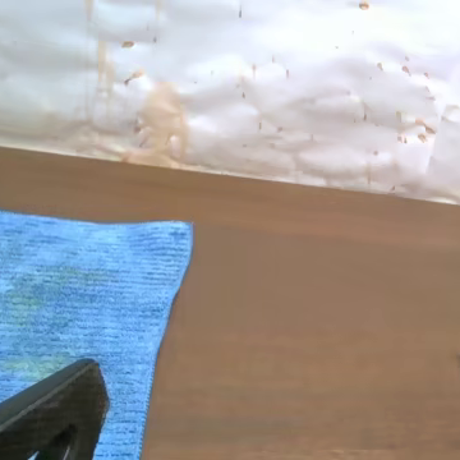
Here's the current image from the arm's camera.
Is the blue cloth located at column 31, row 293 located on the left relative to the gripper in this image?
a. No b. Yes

b

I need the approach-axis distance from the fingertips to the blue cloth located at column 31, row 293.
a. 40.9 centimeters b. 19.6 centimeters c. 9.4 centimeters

b

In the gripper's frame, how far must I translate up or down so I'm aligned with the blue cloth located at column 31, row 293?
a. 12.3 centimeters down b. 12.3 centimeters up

a

